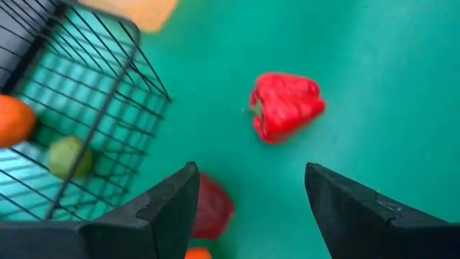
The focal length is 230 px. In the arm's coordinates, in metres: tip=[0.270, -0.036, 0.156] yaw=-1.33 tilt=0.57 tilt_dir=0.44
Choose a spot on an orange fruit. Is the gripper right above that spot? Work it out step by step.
Orange fruit: pixel (18, 118)
Going straight down, the gripper lands at: (259, 178)
Error right in the picture ≈ -0.301 m
Error up in the picture ≈ 0.074 m
Picture right, in the arm's axes = (cos(yaw), sin(yaw)) = (cos(-1.33), sin(-1.33)) = (0.238, -0.971)
Picture up, in the arm's axes = (-sin(yaw), cos(yaw)) = (0.971, 0.238)
Move = error right * picture right + error up * picture up = -0.301 * (0.238, -0.971) + 0.074 * (0.971, 0.238) = (0.000, 0.310) m
New position = tip + move = (0.270, -0.036) + (0.000, 0.310) = (0.270, 0.274) m
Distance to move = sqrt(0.000^2 + 0.310^2) = 0.310 m
Lined up (within 0.02 m)? 0.310 >= 0.02, so no
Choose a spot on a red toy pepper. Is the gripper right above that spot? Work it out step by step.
Red toy pepper: pixel (288, 104)
Going straight down, the gripper lands at: (259, 178)
Error right in the picture ≈ 0.030 m
Error up in the picture ≈ 0.067 m
Picture right, in the arm's axes = (cos(yaw), sin(yaw)) = (cos(-1.33), sin(-1.33)) = (0.238, -0.971)
Picture up, in the arm's axes = (-sin(yaw), cos(yaw)) = (0.971, 0.238)
Move = error right * picture right + error up * picture up = 0.030 * (0.238, -0.971) + 0.067 * (0.971, 0.238) = (0.072, -0.013) m
New position = tip + move = (0.270, -0.036) + (0.072, -0.013) = (0.342, -0.049) m
Distance to move = sqrt(0.072^2 + (-0.013)^2) = 0.073 m
Lined up (within 0.02 m)? 0.073 >= 0.02, so no
